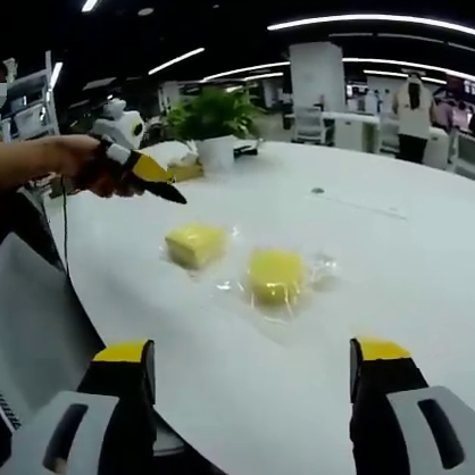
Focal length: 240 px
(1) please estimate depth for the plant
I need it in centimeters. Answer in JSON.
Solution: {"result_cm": 76.5}
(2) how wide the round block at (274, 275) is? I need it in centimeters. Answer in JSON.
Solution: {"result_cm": 7.5}
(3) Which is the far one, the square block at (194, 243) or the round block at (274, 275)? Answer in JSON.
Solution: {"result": "square block"}
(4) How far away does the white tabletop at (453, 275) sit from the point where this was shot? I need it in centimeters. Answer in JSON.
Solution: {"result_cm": 29.9}
